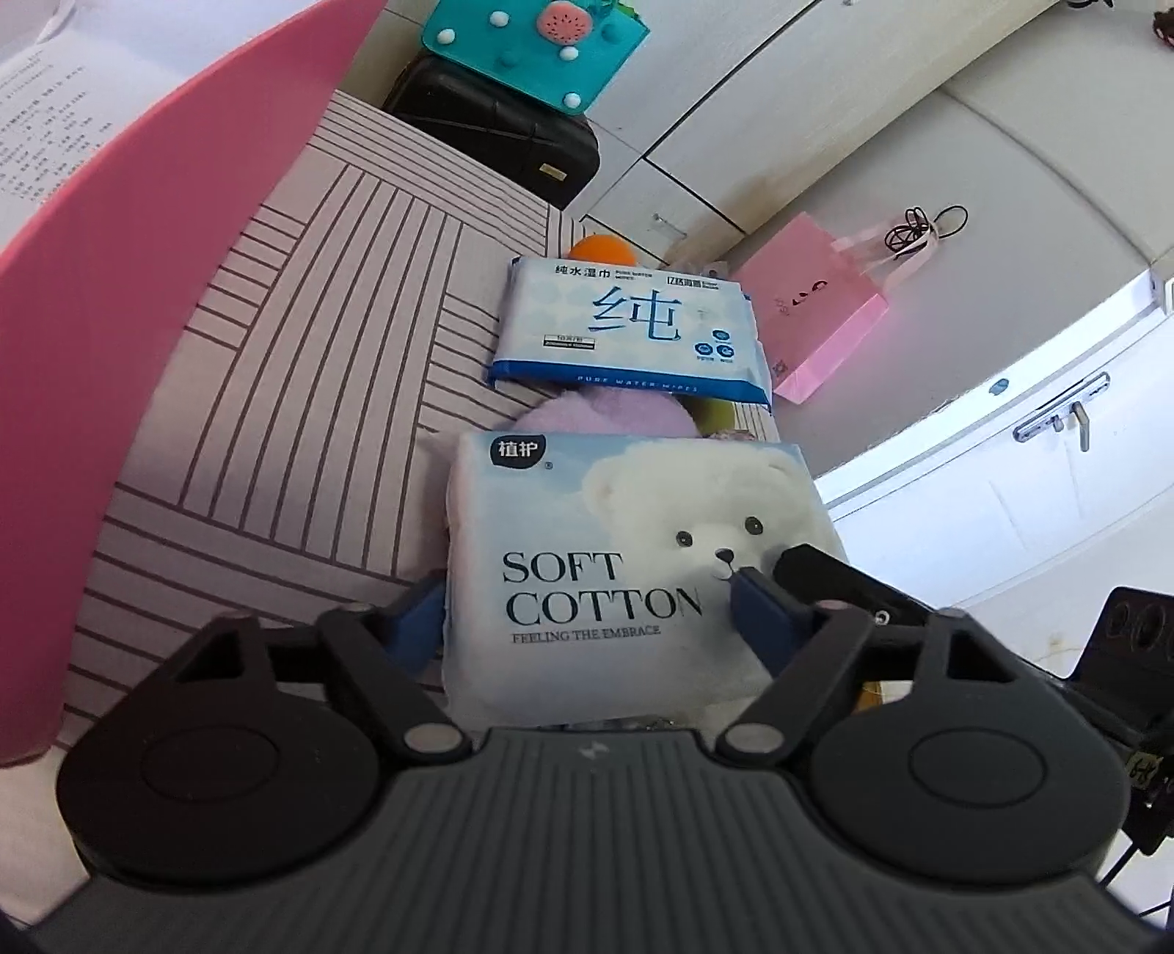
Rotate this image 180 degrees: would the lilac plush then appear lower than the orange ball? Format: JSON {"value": "no"}
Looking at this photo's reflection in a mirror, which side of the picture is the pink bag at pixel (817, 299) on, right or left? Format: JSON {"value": "left"}
